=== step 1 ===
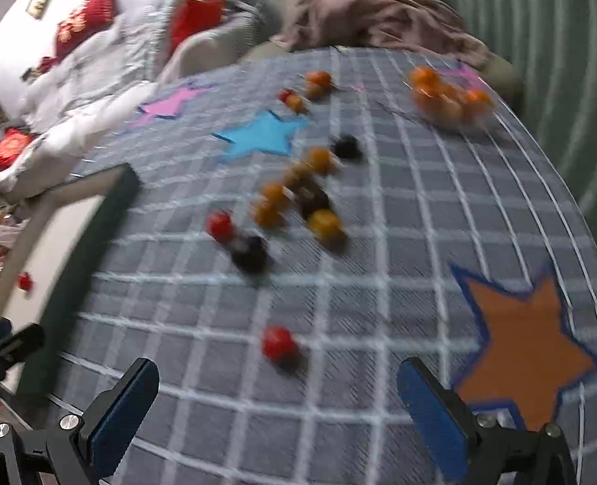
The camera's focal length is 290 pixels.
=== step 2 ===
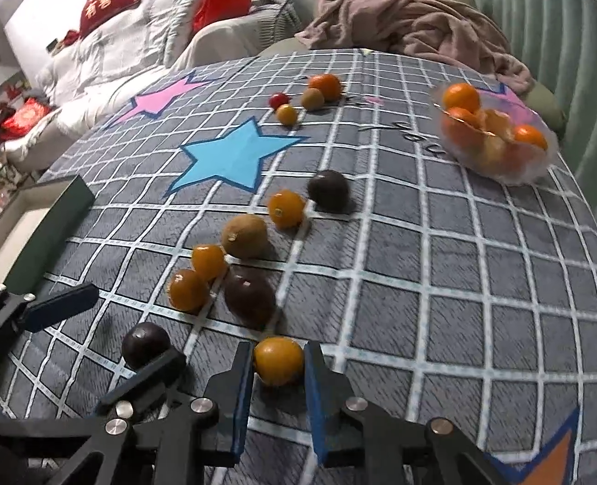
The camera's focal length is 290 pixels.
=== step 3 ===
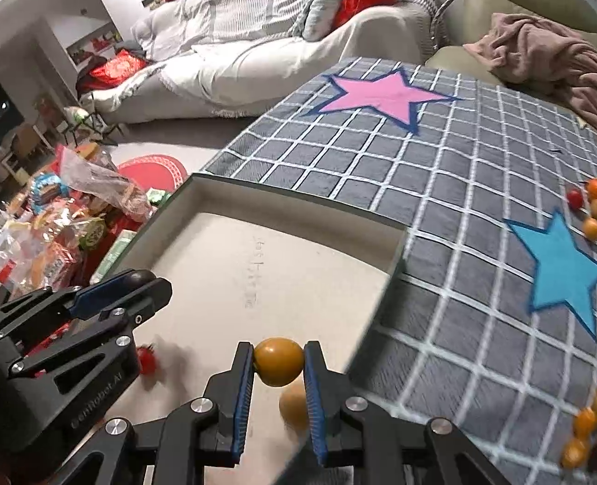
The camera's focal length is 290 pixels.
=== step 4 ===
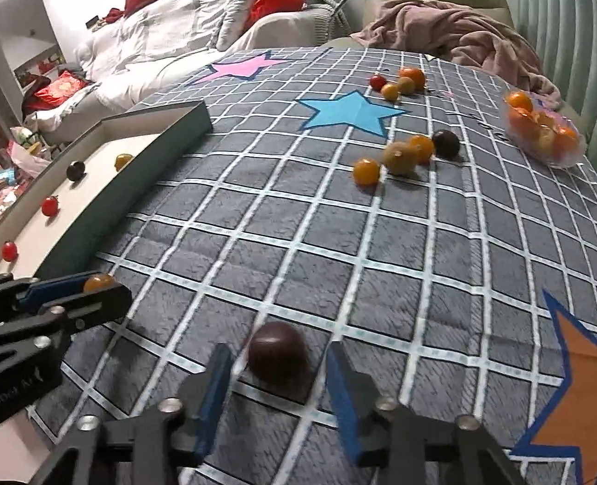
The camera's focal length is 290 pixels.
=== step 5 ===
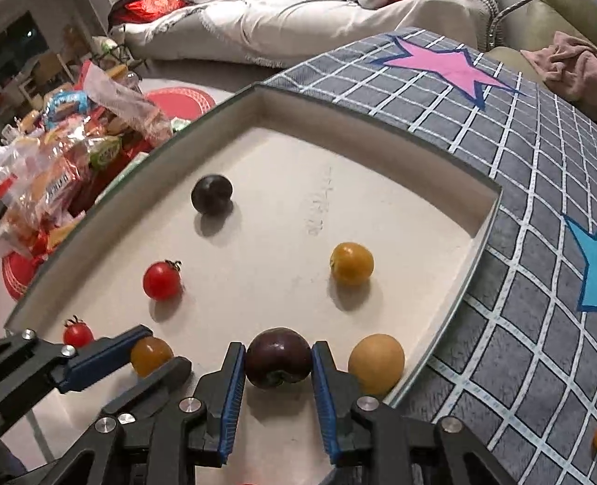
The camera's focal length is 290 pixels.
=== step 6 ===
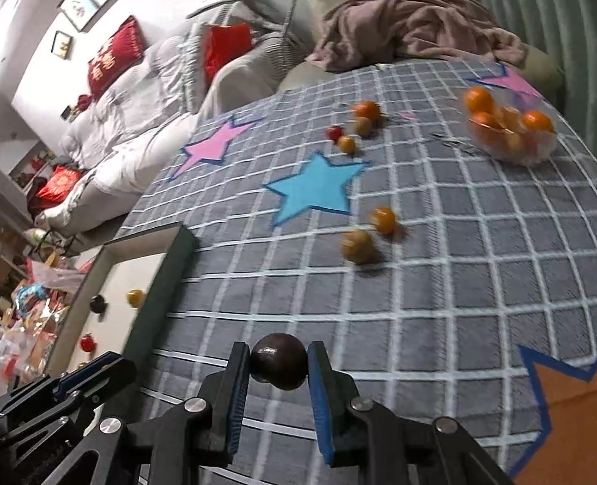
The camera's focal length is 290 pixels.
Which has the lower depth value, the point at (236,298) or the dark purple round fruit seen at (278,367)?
The dark purple round fruit seen at (278,367)

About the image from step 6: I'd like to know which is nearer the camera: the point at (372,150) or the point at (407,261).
The point at (407,261)

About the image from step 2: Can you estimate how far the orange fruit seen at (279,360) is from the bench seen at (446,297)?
94 millimeters

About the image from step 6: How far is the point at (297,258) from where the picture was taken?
248 millimeters

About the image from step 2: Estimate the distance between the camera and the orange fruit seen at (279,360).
104 millimeters

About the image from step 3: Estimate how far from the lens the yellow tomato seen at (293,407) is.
131 millimeters

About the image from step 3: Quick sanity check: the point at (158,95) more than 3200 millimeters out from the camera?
No

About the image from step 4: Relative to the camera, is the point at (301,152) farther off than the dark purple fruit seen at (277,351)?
Yes

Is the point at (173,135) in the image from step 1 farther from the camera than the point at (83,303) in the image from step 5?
Yes

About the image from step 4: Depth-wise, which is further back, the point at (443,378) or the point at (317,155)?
The point at (317,155)

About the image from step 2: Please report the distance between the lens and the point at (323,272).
154 millimeters

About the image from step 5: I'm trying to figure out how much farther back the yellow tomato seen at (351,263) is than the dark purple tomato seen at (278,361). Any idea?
31 millimeters

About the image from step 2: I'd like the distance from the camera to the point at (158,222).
199 millimeters

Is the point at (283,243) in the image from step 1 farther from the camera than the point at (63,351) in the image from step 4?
Yes

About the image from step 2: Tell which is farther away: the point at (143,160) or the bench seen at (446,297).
The point at (143,160)

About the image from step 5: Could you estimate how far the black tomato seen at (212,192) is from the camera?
164 millimeters

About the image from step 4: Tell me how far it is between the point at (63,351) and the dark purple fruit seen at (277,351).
87 millimeters

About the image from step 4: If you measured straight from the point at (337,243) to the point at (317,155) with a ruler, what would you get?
93 millimeters

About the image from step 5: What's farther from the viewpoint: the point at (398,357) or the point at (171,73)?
The point at (171,73)

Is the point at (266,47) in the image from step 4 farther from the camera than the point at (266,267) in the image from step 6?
Yes

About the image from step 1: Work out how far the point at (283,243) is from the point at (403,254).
87 millimeters

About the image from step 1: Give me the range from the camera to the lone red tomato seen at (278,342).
149 millimeters

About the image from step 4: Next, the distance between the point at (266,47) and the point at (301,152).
875 millimeters

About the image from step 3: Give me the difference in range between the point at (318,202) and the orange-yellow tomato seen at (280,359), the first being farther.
104 millimeters

